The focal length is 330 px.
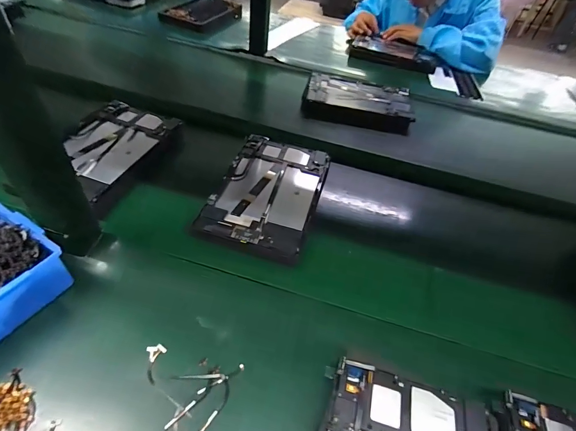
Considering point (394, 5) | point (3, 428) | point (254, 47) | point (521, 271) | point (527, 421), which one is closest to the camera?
point (3, 428)

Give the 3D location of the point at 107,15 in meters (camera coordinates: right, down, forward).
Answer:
(-0.605, -0.671, 1.102)

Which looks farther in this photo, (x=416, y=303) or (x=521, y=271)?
(x=521, y=271)

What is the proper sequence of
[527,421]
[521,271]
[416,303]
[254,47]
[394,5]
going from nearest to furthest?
[527,421] < [416,303] < [521,271] < [254,47] < [394,5]

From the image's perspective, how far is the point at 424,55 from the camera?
91.4cm

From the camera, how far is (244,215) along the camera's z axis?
1.535ft

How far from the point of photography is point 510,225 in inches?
25.26

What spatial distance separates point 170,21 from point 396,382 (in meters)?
1.051

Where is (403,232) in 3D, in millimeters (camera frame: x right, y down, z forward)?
(182, 27, 518)

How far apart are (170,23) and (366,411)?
105.5 cm

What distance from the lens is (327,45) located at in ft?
3.261

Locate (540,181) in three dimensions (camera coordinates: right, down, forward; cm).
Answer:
(47.0, -6.4, 61.1)

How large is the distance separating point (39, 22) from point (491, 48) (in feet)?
4.130

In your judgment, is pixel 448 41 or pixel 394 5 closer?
pixel 448 41

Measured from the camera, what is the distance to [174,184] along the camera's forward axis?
1.853ft

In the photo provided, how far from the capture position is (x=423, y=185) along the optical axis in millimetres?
795

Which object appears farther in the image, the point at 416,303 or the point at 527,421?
the point at 416,303

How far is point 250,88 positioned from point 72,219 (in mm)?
685

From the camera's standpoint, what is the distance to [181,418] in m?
0.310

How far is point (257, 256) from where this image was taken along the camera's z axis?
17.06 inches

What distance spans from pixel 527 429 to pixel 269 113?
0.857 metres

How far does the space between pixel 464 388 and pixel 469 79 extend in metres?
0.855

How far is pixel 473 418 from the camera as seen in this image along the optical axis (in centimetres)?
31.6
